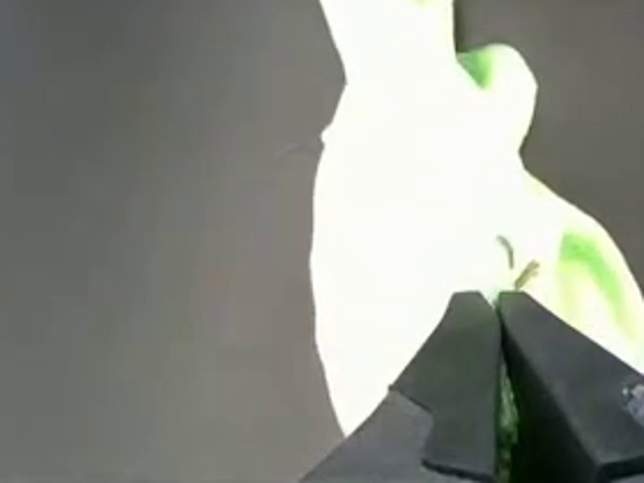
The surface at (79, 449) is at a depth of 36 centimeters.
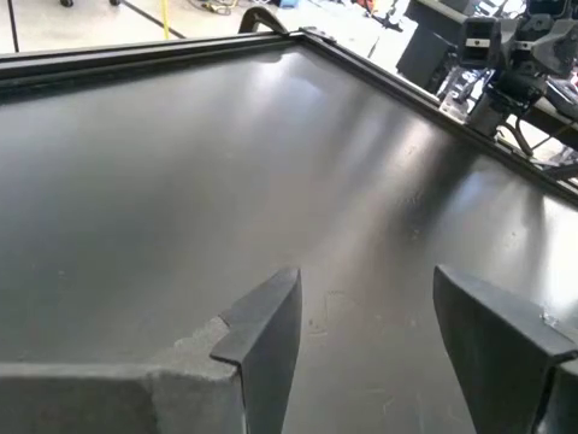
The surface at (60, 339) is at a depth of 19 centimeters.
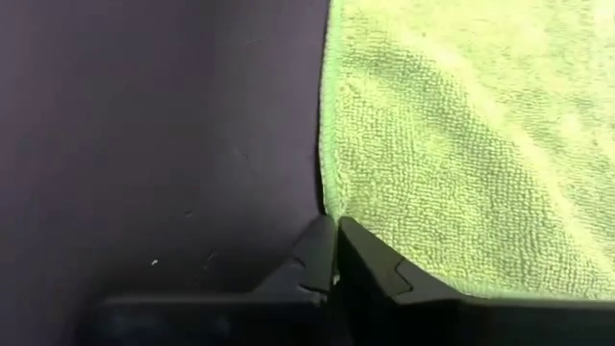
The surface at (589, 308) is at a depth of 4 centimeters.
